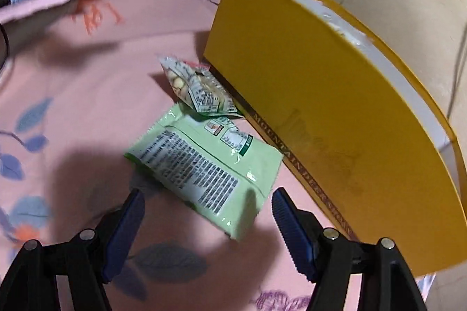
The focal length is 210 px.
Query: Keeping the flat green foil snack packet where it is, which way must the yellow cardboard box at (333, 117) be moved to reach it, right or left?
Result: Left
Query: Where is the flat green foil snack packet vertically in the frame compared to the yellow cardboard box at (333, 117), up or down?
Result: Down
